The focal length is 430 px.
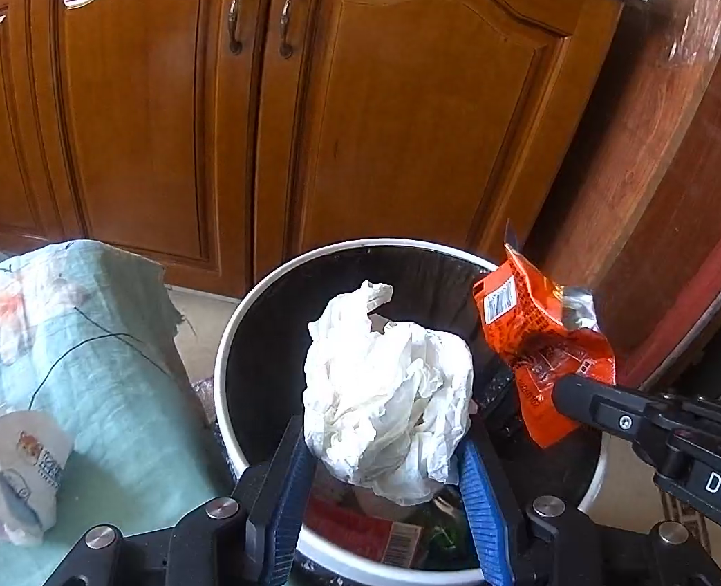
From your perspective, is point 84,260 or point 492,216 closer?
point 84,260

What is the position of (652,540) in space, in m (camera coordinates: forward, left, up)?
(0.057, -0.055, -0.046)

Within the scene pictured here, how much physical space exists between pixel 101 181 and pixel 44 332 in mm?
605

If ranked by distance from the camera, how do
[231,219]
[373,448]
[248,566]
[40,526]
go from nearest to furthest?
[248,566], [373,448], [40,526], [231,219]

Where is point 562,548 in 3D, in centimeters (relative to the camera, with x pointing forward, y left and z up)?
(5.9, -3.5, -4.4)

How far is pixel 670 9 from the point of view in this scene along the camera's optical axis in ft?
1.27

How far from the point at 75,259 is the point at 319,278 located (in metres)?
0.18

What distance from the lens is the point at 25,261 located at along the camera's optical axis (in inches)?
9.67

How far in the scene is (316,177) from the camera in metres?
0.65

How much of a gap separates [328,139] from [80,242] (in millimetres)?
405

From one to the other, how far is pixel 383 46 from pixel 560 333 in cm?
49.1

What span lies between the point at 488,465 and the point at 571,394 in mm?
83

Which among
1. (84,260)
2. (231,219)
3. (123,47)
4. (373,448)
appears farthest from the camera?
(231,219)

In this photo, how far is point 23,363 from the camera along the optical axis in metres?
0.19

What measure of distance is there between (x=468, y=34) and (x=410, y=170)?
0.22 meters

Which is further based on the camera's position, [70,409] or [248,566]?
[70,409]

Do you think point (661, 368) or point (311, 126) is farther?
point (311, 126)

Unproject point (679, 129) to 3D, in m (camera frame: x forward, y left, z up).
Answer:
(0.395, -0.386, 0.211)

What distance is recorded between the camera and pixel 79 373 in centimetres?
19.0

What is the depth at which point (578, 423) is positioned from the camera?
0.15 metres

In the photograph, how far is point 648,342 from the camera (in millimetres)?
382

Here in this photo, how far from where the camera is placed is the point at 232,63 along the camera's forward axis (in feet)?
1.72

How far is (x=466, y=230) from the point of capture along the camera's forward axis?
680 mm
